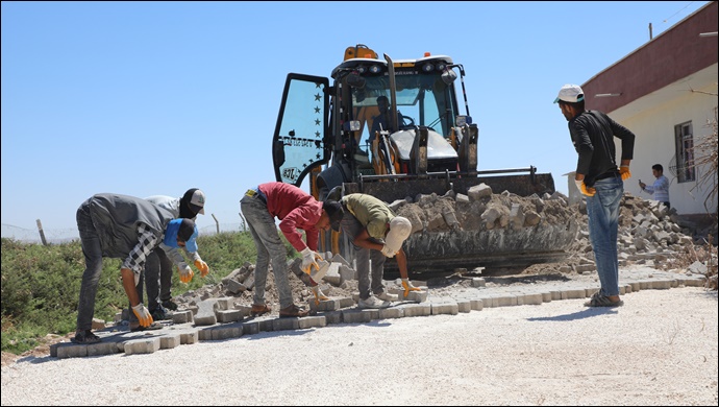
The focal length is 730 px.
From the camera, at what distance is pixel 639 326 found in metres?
6.20

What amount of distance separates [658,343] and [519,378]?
1514 mm

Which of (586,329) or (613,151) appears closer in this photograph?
(586,329)

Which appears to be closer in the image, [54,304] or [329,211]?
[329,211]

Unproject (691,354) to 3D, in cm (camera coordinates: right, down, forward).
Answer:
(233, 106, 510)

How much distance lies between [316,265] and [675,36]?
12.5m

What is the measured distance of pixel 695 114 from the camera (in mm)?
16750

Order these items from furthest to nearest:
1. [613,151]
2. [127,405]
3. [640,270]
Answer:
[640,270] → [613,151] → [127,405]

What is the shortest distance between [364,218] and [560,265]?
15.3 feet

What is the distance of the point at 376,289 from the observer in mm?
8078

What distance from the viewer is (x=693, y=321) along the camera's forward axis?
6.36 metres

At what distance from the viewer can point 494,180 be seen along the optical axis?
10.3 meters

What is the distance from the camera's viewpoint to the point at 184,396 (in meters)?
4.37

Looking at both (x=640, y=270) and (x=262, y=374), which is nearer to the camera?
(x=262, y=374)

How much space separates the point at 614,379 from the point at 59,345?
4.71 m

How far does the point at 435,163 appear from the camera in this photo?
34.5 feet

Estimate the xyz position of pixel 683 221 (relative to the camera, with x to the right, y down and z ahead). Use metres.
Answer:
(6.64, 0.37, 14.93)

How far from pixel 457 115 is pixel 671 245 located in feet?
15.5

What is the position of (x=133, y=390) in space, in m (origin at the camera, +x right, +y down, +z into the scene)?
(-1.43, 1.19, 4.62)

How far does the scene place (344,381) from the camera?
4602 millimetres

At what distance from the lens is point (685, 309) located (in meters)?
7.09

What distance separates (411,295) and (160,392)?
3.97 meters

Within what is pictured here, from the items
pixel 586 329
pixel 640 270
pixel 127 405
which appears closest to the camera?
pixel 127 405
